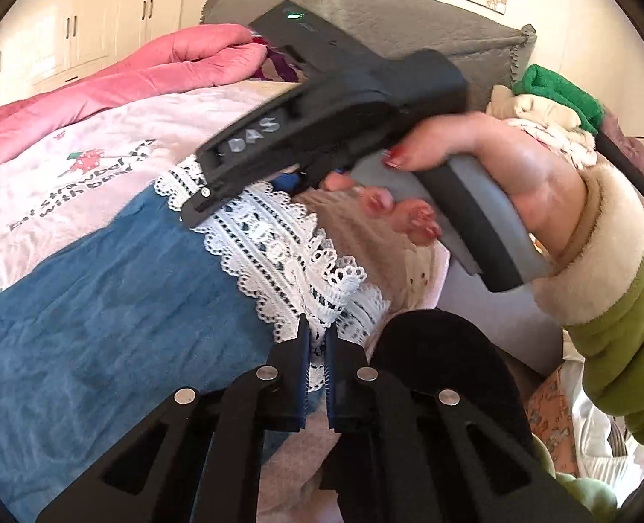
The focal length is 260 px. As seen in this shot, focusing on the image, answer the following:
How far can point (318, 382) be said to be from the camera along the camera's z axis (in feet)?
0.42

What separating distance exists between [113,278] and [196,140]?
9.93 inches

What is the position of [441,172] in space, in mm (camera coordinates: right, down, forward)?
(55, -41, 108)

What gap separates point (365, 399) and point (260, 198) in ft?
0.50

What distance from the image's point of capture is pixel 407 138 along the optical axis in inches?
3.88

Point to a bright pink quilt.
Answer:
(123, 77)

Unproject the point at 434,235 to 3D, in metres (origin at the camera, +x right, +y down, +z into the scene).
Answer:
(0.059, -0.013, 0.129)

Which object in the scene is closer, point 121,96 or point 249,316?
point 249,316

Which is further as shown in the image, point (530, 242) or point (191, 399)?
point (530, 242)

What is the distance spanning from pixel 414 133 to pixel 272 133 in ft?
0.19

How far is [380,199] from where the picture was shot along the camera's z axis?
0.423 ft

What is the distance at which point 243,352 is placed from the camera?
130 mm

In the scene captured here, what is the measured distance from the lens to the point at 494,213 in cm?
10.5

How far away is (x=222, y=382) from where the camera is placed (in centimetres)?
11.7

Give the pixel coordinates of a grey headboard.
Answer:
(422, 26)

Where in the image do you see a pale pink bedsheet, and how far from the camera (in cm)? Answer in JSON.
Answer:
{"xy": [103, 146], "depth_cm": 28.8}

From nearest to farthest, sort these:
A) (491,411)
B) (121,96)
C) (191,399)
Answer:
(191,399) → (491,411) → (121,96)

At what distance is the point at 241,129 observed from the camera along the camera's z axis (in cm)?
9.4

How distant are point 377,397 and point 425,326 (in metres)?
0.12

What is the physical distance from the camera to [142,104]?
41.3 cm
